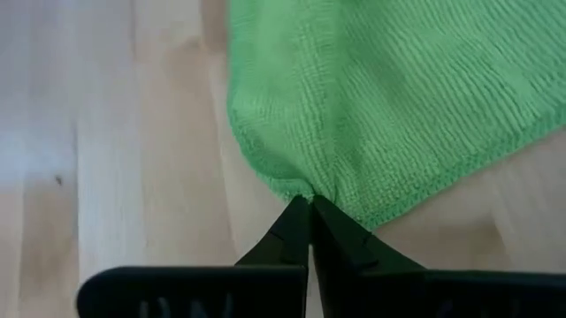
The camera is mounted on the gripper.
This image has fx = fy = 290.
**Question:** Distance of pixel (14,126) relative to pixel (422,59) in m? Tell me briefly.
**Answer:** Estimated: 0.236 meters.

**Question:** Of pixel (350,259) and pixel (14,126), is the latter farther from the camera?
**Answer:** yes

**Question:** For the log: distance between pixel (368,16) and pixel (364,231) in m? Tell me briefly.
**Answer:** Roughly 0.093 meters.

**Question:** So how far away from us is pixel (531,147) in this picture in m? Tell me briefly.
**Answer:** I'd estimate 0.093 meters.

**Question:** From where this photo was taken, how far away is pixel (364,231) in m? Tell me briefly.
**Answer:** Somewhere near 0.073 meters.

